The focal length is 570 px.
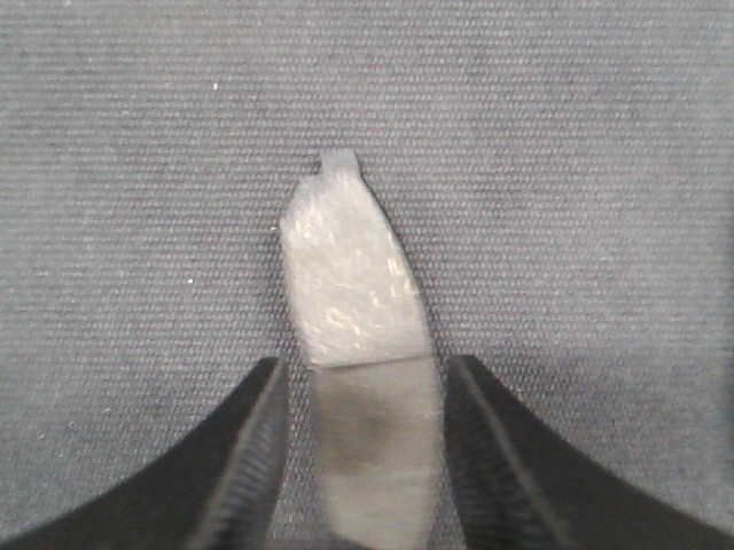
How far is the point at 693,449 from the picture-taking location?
0.167m

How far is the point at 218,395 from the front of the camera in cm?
16.6

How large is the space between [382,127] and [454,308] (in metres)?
0.056

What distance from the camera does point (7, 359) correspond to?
0.543ft

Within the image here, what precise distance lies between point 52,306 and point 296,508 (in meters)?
0.092

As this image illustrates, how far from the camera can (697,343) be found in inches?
6.51

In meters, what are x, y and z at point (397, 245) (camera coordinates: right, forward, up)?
(0.008, 0.152, 0.002)

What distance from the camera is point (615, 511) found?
2.60 inches

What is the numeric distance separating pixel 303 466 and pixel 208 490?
103 millimetres

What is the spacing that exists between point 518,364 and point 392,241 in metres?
0.053

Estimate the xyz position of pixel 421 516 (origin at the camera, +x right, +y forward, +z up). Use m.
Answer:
(0.015, 0.156, -0.072)

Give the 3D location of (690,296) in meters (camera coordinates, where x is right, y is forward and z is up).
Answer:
(0.093, 0.165, -0.012)

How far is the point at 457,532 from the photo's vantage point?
16.9 cm

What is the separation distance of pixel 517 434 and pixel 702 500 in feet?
0.402

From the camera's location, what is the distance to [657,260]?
16.4 cm

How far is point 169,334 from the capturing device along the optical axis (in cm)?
16.5

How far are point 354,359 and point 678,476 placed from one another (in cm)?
10.2

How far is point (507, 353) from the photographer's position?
0.165 metres
